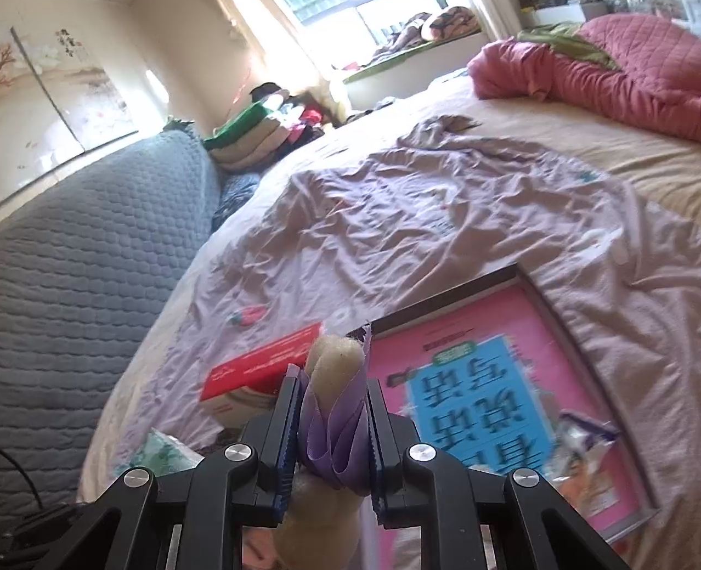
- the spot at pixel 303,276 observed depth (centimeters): 61
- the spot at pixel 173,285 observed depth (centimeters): 105
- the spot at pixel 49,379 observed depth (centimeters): 51
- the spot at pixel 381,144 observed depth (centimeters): 107
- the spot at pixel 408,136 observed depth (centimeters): 85
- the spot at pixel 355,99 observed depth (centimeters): 258
